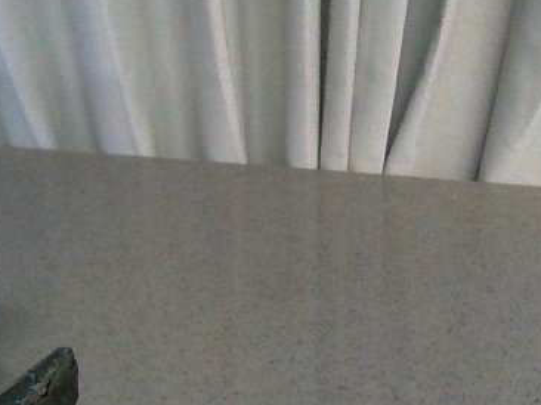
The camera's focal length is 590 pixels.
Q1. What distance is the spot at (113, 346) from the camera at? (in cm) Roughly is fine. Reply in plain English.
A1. Measured from the camera, the spot at (113, 346) is 43 cm away.

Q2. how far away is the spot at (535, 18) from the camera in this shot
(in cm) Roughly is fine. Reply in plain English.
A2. Seen from the camera, the spot at (535, 18) lies at a depth of 53 cm.

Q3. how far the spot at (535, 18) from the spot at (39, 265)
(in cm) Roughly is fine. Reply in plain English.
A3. In the real scene, the spot at (535, 18) and the spot at (39, 265) are separated by 50 cm, point to point.

